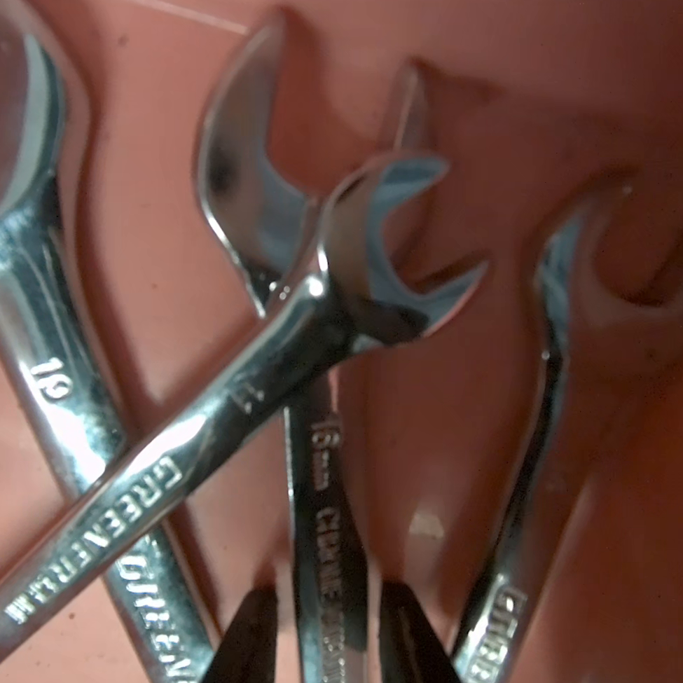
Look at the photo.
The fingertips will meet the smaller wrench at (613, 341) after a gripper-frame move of 4.8 centimeters to the right, 5.3 centimeters up and 0.9 centimeters forward.
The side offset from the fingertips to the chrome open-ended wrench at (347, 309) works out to 0.3 centimeters to the right.
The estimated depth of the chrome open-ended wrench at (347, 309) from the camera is 6.9 centimeters.
